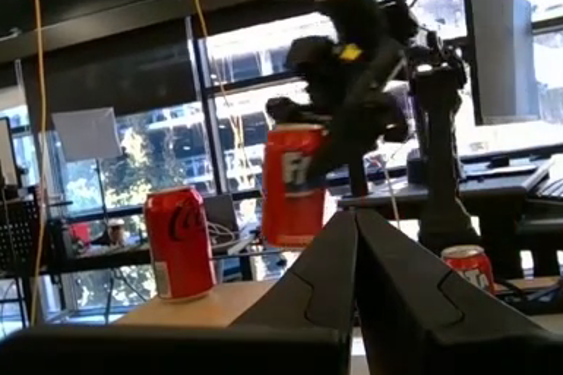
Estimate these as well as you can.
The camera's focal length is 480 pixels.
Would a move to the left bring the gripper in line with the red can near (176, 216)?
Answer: Yes
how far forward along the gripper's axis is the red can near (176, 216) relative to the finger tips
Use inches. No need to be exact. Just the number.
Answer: 14
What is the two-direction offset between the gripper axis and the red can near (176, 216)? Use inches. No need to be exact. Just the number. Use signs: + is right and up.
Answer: (-5, -7)
